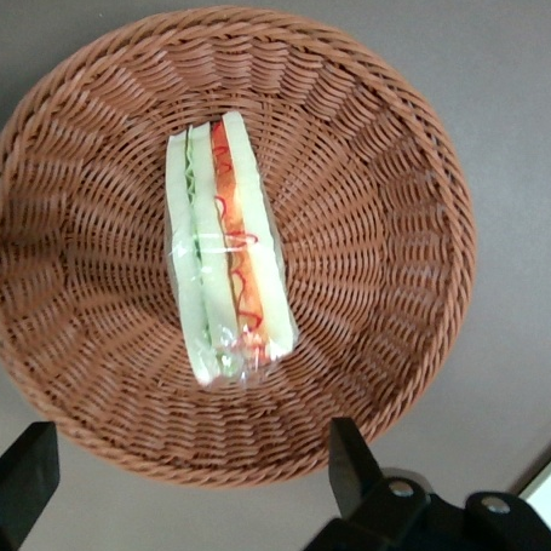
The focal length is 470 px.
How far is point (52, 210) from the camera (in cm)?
28.8
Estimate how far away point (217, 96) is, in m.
0.282
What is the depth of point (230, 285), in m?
0.222
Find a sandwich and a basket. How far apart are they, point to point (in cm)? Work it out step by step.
Sandwich: at (227, 260), depth: about 22.8 cm
Basket: at (372, 218), depth: about 30.9 cm
Offset in the image plane: about 9.6 cm
Depth offset = 30.9 - 22.8 = 8.1 cm
Distance = sqrt(offset in the image plane^2 + depth offset^2) = sqrt(9.6^2 + 8.1^2) = 12.6 cm
